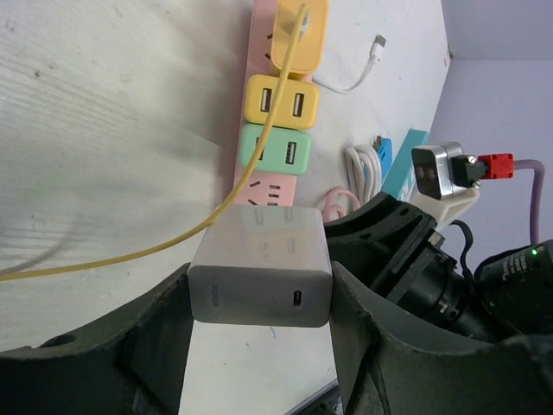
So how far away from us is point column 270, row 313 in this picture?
About 12.9 cm from the camera.
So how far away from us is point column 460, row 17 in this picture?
About 64.5 cm from the camera.
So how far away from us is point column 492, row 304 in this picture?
About 24.7 cm from the camera.
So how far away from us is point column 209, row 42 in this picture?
About 20.9 cm from the camera.
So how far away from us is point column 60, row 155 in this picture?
About 15.7 cm from the camera.
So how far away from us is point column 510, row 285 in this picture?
About 23.7 cm from the camera.
